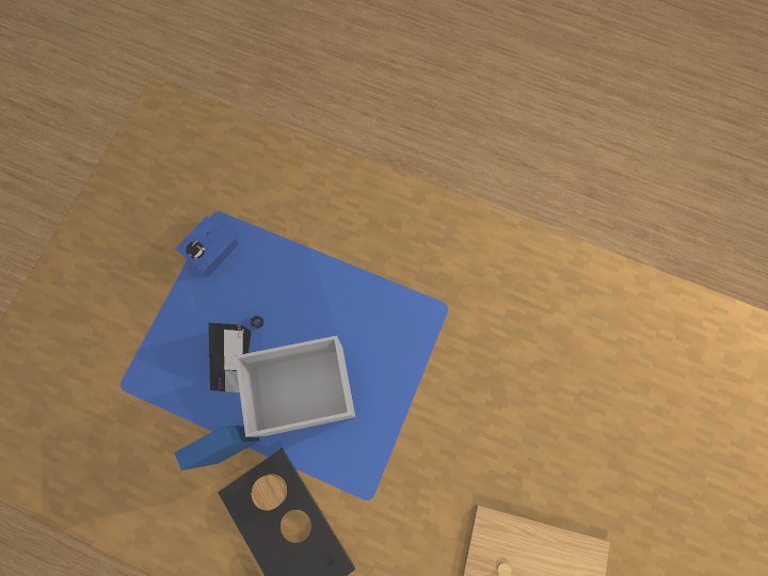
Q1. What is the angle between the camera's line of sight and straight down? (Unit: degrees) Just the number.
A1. 15

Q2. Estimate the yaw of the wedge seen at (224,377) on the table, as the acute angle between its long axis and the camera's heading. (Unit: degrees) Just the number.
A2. 4

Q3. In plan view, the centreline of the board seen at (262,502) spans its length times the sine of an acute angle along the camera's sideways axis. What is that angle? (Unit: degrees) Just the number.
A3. 35

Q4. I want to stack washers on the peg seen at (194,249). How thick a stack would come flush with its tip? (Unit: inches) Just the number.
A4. 0.3

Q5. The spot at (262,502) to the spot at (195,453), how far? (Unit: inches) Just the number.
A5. 6.4

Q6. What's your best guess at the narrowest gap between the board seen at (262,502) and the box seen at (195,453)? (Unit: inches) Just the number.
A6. 1.2

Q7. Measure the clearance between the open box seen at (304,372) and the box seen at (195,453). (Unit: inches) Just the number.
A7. 0.3

